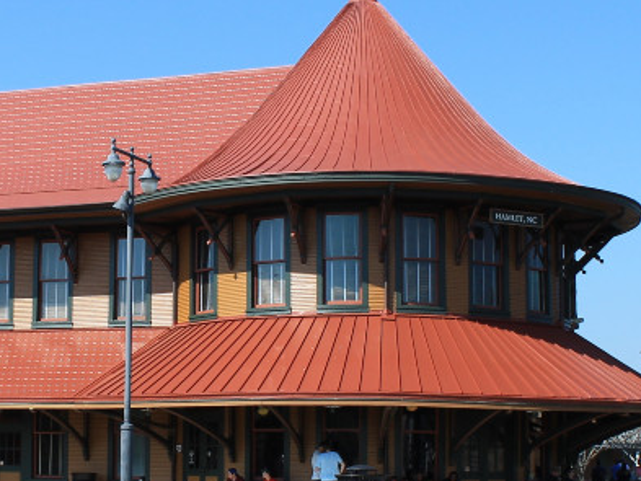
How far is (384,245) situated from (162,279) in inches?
241

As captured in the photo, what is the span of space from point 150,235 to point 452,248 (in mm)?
6914

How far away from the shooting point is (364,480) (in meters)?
20.8

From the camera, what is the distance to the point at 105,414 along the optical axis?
3202cm

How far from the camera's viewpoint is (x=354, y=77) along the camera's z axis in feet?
112

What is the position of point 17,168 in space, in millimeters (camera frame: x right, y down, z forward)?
(-7689, -1844, 36278)

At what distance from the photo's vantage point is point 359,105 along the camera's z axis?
33.2 metres

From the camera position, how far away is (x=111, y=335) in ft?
109

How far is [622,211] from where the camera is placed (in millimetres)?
32968

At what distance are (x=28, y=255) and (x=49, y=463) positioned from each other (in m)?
5.13

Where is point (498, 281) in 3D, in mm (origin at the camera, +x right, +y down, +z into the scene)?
(3738, 880, 31529)

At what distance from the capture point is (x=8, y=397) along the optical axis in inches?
1227

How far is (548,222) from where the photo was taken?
32.0 metres

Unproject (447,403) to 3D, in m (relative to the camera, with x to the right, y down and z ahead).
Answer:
(2.32, 3.02, 27.13)

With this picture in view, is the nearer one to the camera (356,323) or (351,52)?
(356,323)

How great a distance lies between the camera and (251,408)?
2931 centimetres

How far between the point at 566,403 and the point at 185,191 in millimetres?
8823

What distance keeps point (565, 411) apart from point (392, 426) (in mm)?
3717

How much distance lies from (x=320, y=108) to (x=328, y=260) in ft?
14.8

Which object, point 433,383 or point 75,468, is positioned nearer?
point 433,383
